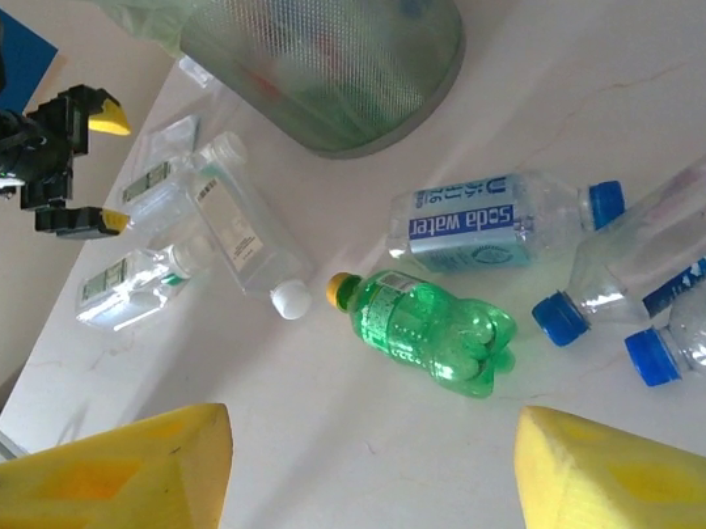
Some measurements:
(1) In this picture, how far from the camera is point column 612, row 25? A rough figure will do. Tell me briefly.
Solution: Somewhere near 16 inches.
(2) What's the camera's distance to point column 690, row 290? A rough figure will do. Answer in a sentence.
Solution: I'd estimate 11 inches.
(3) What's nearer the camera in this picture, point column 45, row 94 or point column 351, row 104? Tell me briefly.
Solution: Point column 351, row 104, I think.
